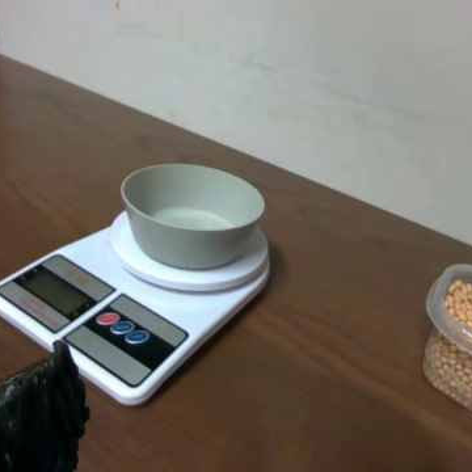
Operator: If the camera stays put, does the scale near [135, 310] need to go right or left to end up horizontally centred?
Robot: right
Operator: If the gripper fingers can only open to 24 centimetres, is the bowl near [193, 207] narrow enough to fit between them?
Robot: yes
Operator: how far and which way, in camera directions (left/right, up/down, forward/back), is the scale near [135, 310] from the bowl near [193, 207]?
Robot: left: 2.4 centimetres, down: 8.3 centimetres, back: 9.4 centimetres
